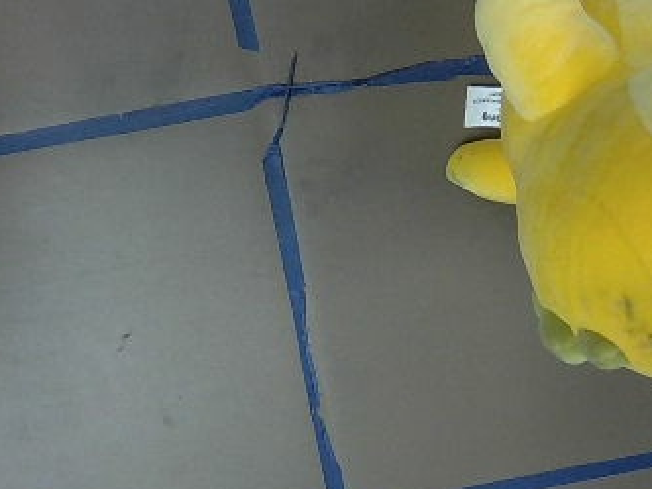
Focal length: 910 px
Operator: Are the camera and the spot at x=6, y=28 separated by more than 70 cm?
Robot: No.
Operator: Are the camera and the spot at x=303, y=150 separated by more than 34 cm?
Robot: Yes.
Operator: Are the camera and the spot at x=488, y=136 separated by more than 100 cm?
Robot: No.
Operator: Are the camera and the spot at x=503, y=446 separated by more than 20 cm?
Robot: Yes.
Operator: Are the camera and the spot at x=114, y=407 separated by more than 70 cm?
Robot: No.
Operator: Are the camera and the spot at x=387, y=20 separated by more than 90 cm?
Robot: No.
